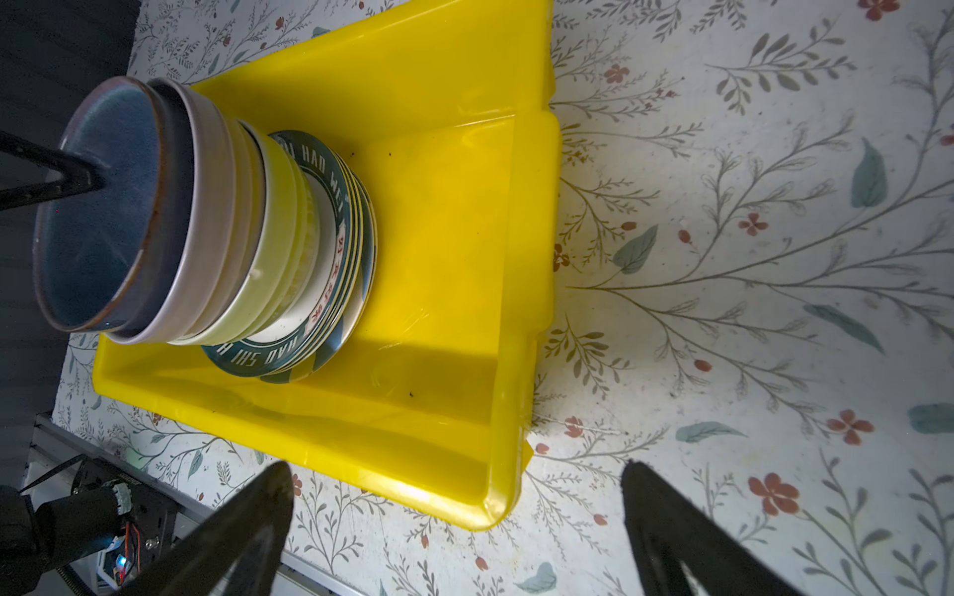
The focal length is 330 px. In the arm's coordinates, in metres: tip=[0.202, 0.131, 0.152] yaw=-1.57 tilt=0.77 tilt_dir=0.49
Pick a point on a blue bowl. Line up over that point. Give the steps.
Blue bowl: pixel (111, 234)
Where the gripper would land: (503, 445)
Offset right in the image: about -0.254 m
Offset up in the image: about 0.110 m
Image right, in the arm's axes = (cos(yaw), sin(yaw)) = (cos(-1.57), sin(-1.57)) = (0.001, -1.000)
Image up, in the arm's axes = (-sin(yaw), cos(yaw)) = (1.000, 0.001)
Move = offset right * image right + offset up * image up = -0.254 * (0.001, -1.000) + 0.110 * (1.000, 0.001) = (0.110, 0.254) m
Target = tip + move = (0.202, 0.131) + (0.110, 0.254) = (0.312, 0.385) m
Length of the move = sqrt(0.110^2 + 0.254^2) = 0.277 m
Lined up to begin with (within 0.02 m)? 0.277 >= 0.02, so no
